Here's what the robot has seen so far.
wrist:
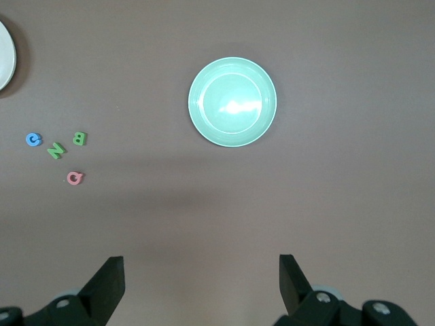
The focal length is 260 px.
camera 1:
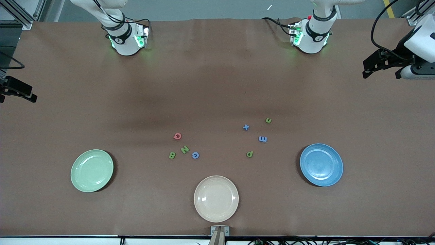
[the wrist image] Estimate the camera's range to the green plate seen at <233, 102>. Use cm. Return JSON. {"result_cm": 60.6}
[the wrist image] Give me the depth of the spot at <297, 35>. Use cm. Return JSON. {"result_cm": 58.9}
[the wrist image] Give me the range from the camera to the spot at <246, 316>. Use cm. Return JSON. {"result_cm": 68.3}
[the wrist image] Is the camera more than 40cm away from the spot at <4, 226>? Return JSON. {"result": true}
